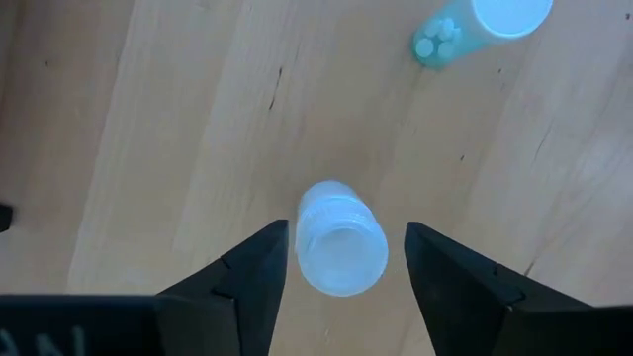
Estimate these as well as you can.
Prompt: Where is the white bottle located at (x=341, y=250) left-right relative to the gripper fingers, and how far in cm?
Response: 0.3 cm left

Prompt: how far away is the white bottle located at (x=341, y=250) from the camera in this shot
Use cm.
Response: 10.7 cm

